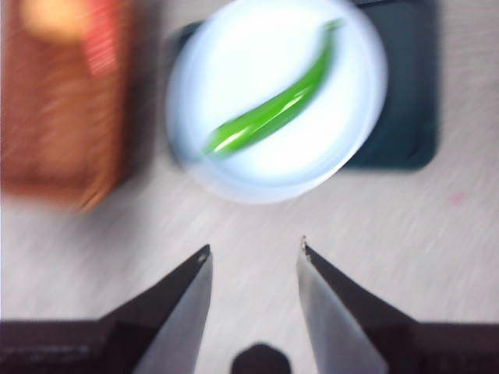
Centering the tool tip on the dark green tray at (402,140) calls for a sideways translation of 12.5 cm to the right.
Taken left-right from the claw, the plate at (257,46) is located 0.3 cm to the right.
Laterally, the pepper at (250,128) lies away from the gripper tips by 0.4 cm to the left.
